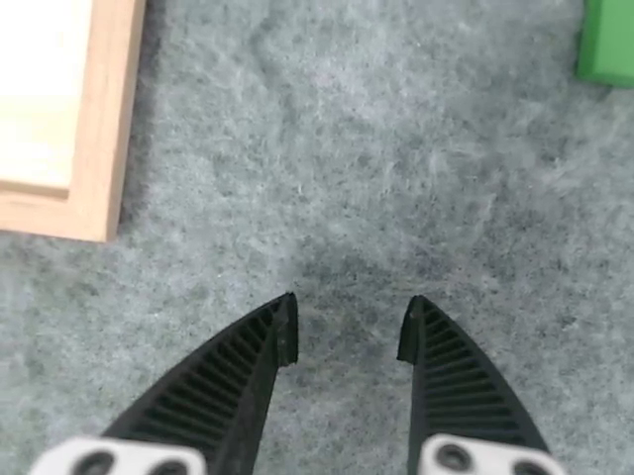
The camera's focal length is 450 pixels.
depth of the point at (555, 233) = 14.5cm
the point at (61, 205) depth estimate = 12.1cm
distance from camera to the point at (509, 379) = 14.8cm
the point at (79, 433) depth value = 13.5cm
